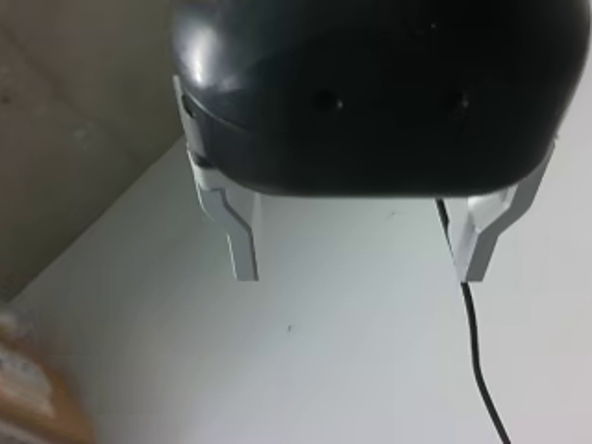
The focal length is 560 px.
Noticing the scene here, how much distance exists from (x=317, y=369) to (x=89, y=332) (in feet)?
2.750

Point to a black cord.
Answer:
(476,352)

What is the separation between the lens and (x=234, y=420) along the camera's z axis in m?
1.269

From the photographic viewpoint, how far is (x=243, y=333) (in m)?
1.427

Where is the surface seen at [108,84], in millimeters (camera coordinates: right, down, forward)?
(-642, -472, 1978)

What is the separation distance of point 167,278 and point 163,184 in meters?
0.513

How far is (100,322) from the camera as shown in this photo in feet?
5.736

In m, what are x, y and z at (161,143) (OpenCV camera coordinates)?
(-0.519, -0.304, 2.217)

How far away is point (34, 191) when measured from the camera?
1980 mm

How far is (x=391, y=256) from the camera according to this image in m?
1.349

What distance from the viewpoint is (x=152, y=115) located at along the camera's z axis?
2.139 m

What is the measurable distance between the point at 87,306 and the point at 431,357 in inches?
46.82

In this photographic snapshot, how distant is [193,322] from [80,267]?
2.275 ft

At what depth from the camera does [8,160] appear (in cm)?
187.4

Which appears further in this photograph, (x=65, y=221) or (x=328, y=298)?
(x=65, y=221)

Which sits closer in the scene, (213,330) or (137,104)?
(213,330)

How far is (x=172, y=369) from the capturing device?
57.64 inches

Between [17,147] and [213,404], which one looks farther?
[17,147]
